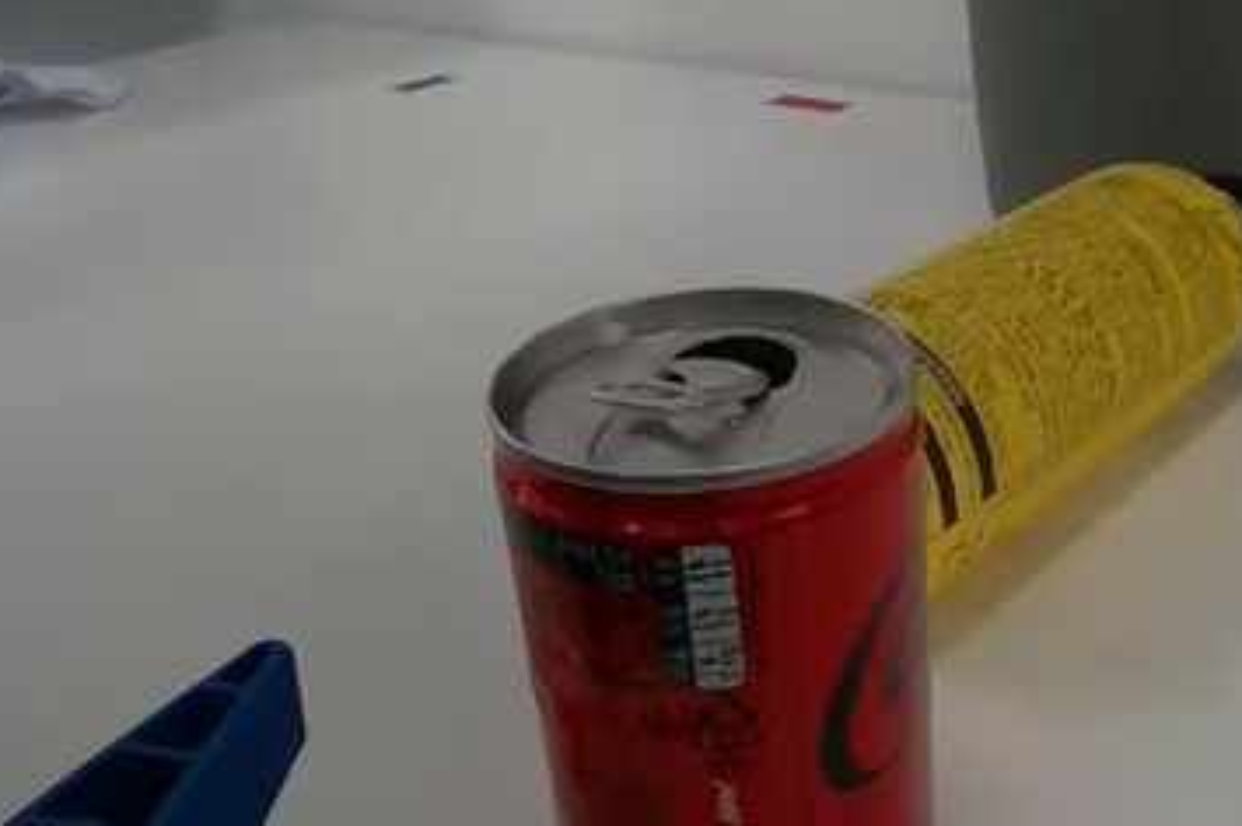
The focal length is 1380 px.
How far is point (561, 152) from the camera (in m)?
0.641
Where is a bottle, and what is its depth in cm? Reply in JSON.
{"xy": [1061, 355], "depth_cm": 29.3}
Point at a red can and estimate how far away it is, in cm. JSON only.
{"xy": [725, 705], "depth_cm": 15.2}
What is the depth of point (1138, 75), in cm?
43.7
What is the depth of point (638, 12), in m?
0.819
